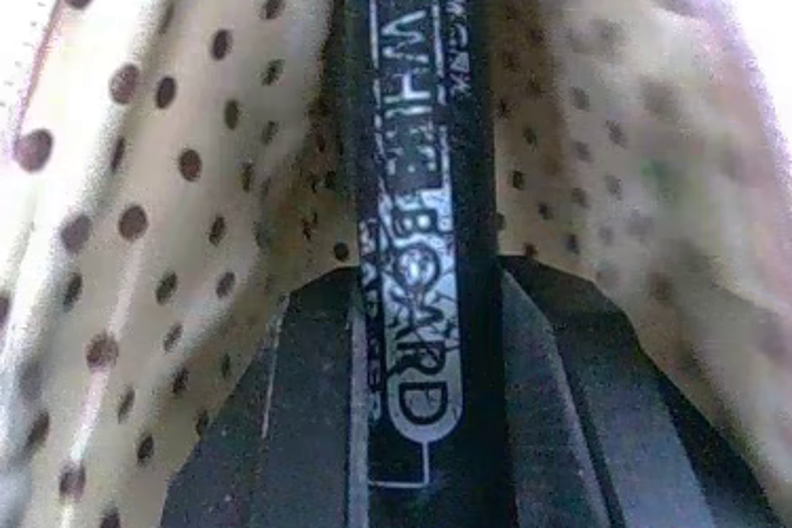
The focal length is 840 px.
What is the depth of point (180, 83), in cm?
9.2
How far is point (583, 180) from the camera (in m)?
0.11
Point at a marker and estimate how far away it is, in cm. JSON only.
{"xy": [412, 201], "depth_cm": 9.0}
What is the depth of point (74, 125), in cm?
7.5
